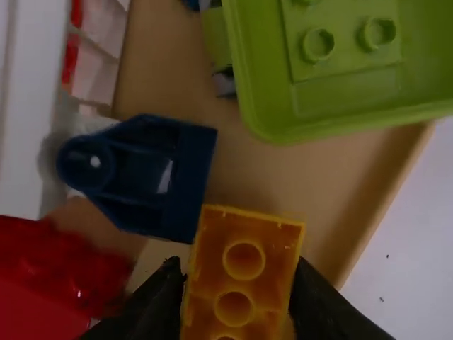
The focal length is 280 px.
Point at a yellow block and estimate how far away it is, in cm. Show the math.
Position in the image: (269, 297)
Opposite edges: (189, 270), (290, 290)
Size in the image = sqrt((290 - 189)^2 + (290 - 270)^2) = 103 px
True size: about 3.1 cm
Distance = focal length * true size / size in the image = 280 * 3.1 / 103 = 8.4 cm
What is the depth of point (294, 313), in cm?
8.6
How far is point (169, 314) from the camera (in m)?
0.078
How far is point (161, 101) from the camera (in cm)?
10.0
